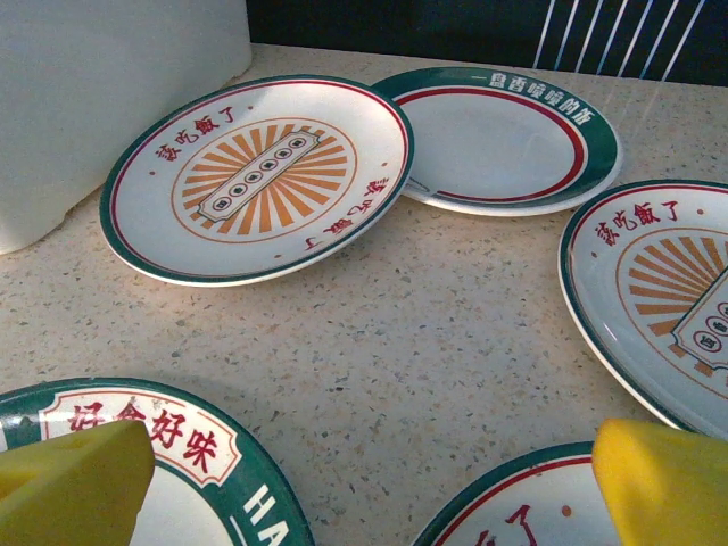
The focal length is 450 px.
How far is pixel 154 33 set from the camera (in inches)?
10.72

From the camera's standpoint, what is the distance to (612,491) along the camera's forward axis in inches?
3.44

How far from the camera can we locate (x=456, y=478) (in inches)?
6.37

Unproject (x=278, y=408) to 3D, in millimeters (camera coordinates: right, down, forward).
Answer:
(-35, 53, 179)

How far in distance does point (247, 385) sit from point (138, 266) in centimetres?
7.9

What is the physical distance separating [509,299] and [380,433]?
0.308ft

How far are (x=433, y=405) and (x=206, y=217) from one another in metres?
0.16

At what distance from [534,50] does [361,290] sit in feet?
1.01

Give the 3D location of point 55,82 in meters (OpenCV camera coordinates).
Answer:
(-0.156, -0.098, 0.221)

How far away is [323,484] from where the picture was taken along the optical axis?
16.0 cm

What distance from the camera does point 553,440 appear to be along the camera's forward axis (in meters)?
0.17

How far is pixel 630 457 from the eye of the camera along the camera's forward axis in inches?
3.20

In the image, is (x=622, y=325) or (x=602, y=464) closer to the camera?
(x=602, y=464)

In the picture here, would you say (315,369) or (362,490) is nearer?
(362,490)

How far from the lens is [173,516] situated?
5.66 inches

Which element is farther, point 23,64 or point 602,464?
point 23,64

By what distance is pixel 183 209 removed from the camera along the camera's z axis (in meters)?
0.25
